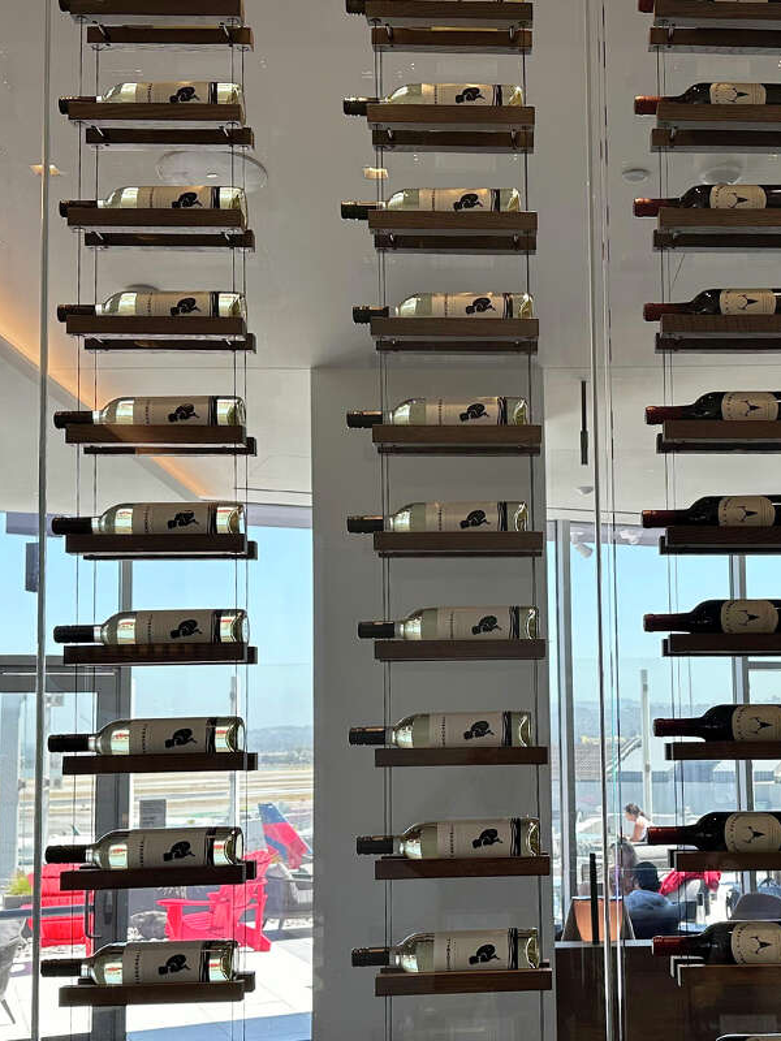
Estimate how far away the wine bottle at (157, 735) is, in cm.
186.4
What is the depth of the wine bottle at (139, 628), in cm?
189.9
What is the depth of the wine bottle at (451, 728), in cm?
188.9
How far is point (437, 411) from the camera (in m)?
1.936
